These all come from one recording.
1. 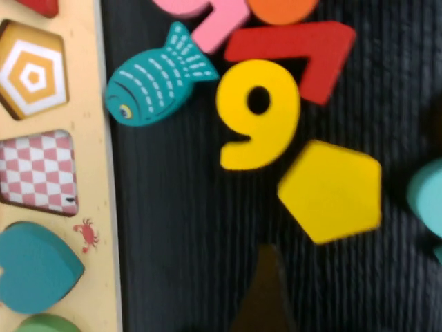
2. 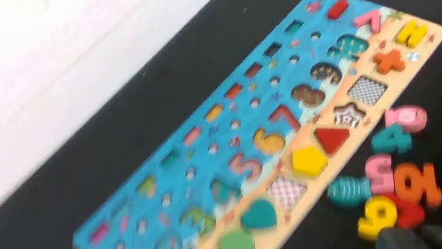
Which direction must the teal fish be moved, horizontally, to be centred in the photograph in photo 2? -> Left
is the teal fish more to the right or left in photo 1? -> Left
